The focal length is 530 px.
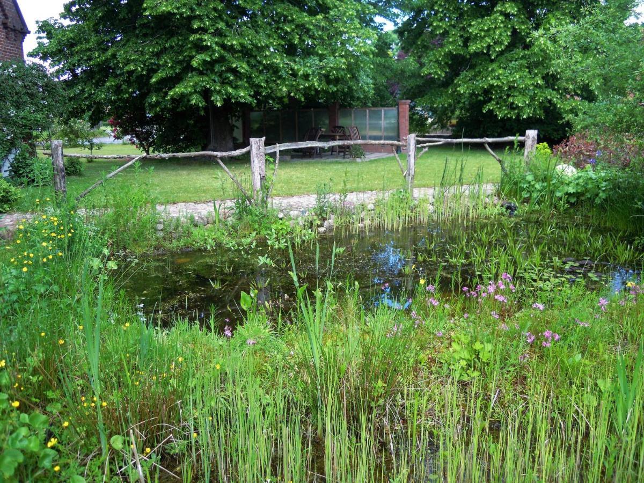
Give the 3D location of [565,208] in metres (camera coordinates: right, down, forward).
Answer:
(3.87, -0.52, 8.32)

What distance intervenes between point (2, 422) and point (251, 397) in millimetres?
955

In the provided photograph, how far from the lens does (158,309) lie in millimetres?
4762

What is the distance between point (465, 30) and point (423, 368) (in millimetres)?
18692

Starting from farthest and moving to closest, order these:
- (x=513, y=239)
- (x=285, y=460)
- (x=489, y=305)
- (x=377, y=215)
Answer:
(x=377, y=215)
(x=513, y=239)
(x=489, y=305)
(x=285, y=460)

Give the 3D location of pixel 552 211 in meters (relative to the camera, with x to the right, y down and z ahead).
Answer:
(3.63, -0.48, 8.27)

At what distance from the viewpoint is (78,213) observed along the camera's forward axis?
21.1 ft

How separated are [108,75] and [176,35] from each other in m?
2.60

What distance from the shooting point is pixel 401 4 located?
21094 millimetres

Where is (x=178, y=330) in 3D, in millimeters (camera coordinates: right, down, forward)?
(-906, 564, 3312)

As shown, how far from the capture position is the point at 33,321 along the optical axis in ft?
8.73

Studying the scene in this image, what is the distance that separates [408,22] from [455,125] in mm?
5402

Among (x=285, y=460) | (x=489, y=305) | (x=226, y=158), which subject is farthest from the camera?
(x=226, y=158)

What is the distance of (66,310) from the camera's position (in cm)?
317

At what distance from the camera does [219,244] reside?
6.96 m

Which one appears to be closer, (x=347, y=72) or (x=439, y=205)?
(x=439, y=205)

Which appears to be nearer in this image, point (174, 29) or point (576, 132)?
point (576, 132)

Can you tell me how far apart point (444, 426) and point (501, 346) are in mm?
739

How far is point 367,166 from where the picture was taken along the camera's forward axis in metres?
15.2

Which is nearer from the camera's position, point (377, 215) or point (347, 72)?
point (377, 215)

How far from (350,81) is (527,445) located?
1597 cm

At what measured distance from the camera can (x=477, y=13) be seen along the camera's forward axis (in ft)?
62.9

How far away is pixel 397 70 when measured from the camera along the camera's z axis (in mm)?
21188
